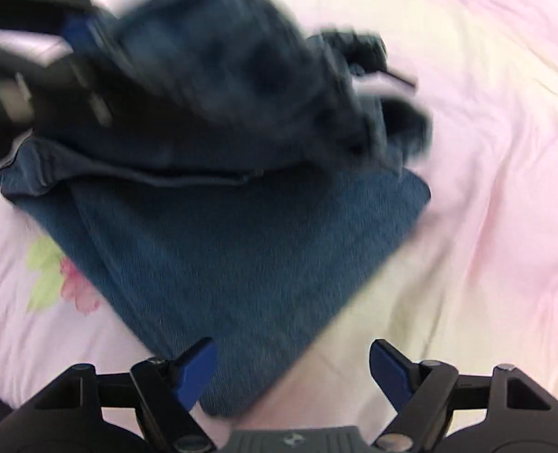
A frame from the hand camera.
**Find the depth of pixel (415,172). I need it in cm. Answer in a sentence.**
I'd say 25.3 cm.

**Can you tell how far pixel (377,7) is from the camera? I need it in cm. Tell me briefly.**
40.7 cm from the camera.

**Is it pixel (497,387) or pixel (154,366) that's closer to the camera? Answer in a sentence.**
That would be pixel (497,387).

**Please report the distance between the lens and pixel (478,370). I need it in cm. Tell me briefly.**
Maybe 17.2 cm.

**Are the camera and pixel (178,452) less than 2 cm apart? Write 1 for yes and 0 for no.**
0

